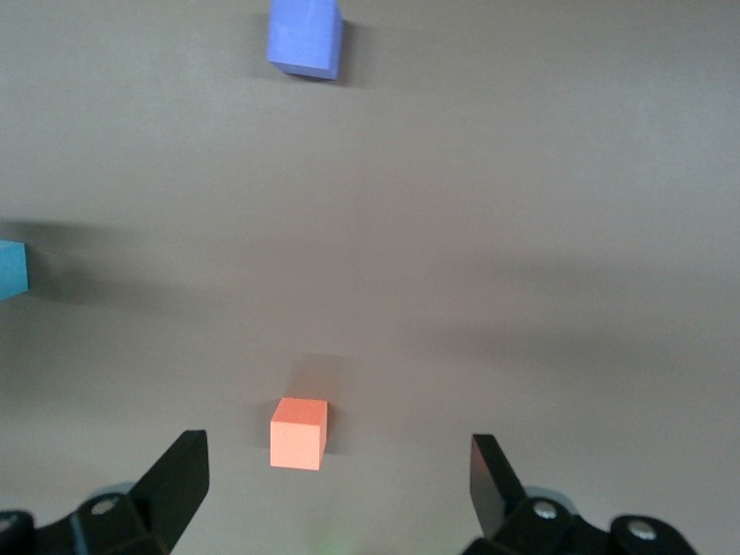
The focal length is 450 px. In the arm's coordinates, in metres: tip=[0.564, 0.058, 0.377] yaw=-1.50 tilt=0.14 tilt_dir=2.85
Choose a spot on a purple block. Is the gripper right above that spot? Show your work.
Purple block: pixel (306, 35)
Going straight down, the gripper lands at: (376, 252)
Gap right in the picture ~ -0.062 m
Gap up in the picture ~ 0.218 m
Picture right, in the arm's axes = (cos(yaw), sin(yaw)) = (cos(-1.50), sin(-1.50)) = (0.071, -0.997)
Picture up, in the arm's axes = (-sin(yaw), cos(yaw)) = (0.997, 0.071)
Move = gap right * picture right + gap up * picture up = -0.062 * (0.071, -0.997) + 0.218 * (0.997, 0.071) = (0.213, 0.077) m
Goal = tip + move = (0.564, 0.058) + (0.213, 0.077) = (0.777, 0.135) m
Length of the move = sqrt(0.213**2 + 0.077**2) = 0.226 m
Lined up (within 0.02 m)? 0.226 >= 0.02, so no
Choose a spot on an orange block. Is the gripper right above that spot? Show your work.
Orange block: pixel (297, 433)
Going straight down, the gripper lands at: (376, 252)
Gap right in the picture ~ -0.094 m
Gap up in the picture ~ -0.210 m
Picture right, in the arm's axes = (cos(yaw), sin(yaw)) = (cos(-1.50), sin(-1.50)) = (0.071, -0.997)
Picture up, in the arm's axes = (-sin(yaw), cos(yaw)) = (0.997, 0.071)
Move = gap right * picture right + gap up * picture up = -0.094 * (0.071, -0.997) + (-0.210) * (0.997, 0.071) = (-0.216, 0.079) m
Goal = tip + move = (0.564, 0.058) + (-0.216, 0.079) = (0.348, 0.137) m
Length of the move = sqrt((-0.216)**2 + 0.079**2) = 0.230 m
Lined up (within 0.02 m)? 0.230 >= 0.02, so no
